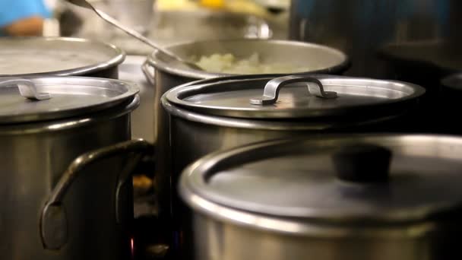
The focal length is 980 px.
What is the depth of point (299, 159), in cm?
113.7
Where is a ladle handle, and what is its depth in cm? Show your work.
Location: (131, 32)
Edges: (90, 5), (178, 58)
Span in the image = √((178 − 90)² + (58 − 5)²) = 103 px
Real span ≈ 18.7 cm
Distance = focal length × real span ÷ span in the image = 980 × 18.7 ÷ 103 = 177.9 cm
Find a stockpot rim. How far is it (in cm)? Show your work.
Location: (274, 122)
Edges: (162, 106), (416, 101)
Span in the image = √((416 − 162)² + (106 − 101)²) = 254 px
Real span ≈ 32.1 cm
Distance = focal length × real span ÷ span in the image = 980 × 32.1 ÷ 254 = 123.9 cm
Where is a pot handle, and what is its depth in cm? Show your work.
Location: (68, 177)
Edges: (40, 232), (140, 139)
Span in the image = √((140 − 40)² + (232 − 139)²) = 137 px
Real span ≈ 17.3 cm
Distance = focal length × real span ÷ span in the image = 980 × 17.3 ÷ 137 = 123.8 cm
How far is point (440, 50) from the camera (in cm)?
162.7
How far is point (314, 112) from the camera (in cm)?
121.5
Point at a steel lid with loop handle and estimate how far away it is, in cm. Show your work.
Location: (292, 96)
Edges: (165, 96), (422, 93)
Span in the image = √((422 − 165)² + (96 − 93)²) = 257 px
Real span ≈ 35.9 cm
Distance = focal length × real span ÷ span in the image = 980 × 35.9 ÷ 257 = 136.9 cm
